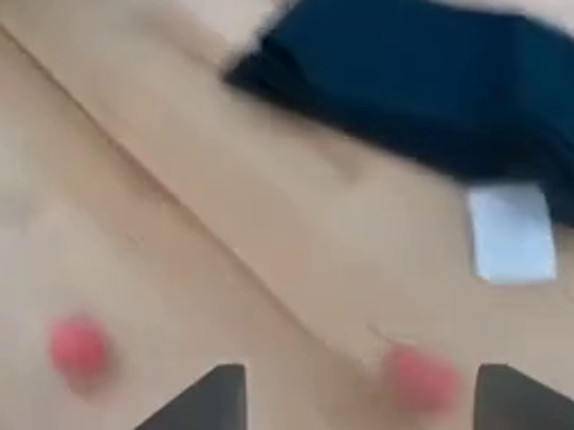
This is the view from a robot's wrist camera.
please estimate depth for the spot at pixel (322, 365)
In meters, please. About 0.310 m
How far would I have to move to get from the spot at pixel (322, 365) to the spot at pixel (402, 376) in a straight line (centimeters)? About 3.4 cm
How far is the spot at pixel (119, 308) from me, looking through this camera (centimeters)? About 33.8 cm
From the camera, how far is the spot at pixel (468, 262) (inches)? About 13.2 in
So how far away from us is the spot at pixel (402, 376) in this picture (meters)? About 0.302 m
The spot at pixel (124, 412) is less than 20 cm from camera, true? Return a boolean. False
